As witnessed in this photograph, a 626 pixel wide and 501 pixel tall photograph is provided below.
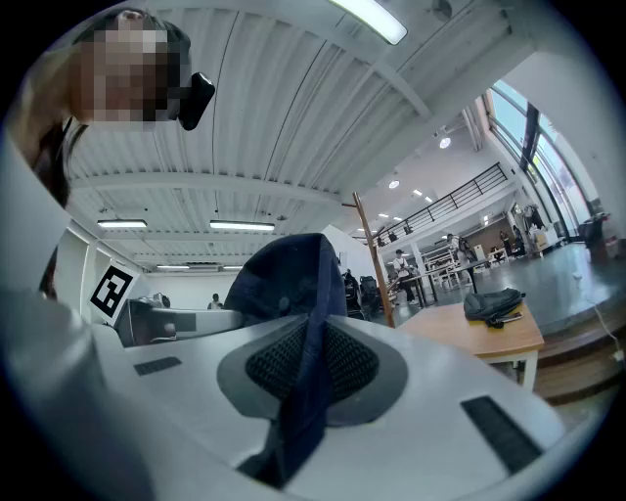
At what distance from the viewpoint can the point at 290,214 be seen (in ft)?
10.448

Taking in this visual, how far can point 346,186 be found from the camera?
8.184ft

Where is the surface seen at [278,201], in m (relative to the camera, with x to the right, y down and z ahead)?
(-0.683, -0.855, 2.663)

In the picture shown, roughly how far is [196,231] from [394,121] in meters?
4.409

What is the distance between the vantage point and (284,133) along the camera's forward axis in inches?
57.30

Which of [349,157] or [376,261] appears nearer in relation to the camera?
[376,261]

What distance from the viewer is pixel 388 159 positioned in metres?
1.776

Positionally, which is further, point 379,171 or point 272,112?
point 379,171

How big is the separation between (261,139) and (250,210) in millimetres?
1573

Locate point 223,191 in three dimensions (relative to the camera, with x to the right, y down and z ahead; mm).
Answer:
(-1501, -912, 2126)

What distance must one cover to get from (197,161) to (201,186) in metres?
0.345

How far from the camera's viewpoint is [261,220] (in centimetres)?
320.3

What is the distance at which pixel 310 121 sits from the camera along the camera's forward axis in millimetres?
1367

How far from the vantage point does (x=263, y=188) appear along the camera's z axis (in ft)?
6.763

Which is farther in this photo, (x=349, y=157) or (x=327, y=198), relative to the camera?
(x=327, y=198)

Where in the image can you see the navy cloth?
[293, 285]

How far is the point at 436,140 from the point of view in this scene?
147.61 inches

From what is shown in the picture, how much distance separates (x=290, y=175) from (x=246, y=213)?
132.3 centimetres
